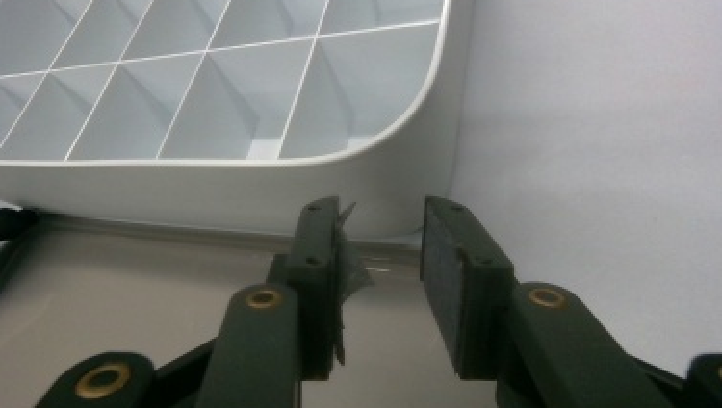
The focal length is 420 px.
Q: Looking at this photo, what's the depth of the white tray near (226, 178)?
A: 14.5 centimeters.
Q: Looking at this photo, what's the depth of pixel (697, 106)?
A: 17.7 centimeters.
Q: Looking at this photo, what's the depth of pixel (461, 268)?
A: 7.6 centimeters.
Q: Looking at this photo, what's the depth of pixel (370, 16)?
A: 23.6 centimeters.
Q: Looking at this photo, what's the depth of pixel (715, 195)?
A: 16.0 centimeters.
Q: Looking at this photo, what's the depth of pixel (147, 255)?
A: 22.2 centimeters.
